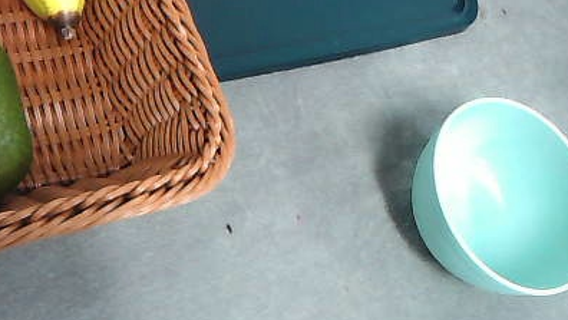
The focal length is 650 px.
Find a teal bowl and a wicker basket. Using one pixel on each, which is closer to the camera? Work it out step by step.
Teal bowl: at (507, 213), depth ≈ 43.8 cm
Wicker basket: at (126, 109), depth ≈ 33.6 cm
Compare the depths: 33.6 < 43.8
Answer: wicker basket
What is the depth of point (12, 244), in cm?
25.5
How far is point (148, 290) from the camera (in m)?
0.32
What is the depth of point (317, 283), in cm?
36.4
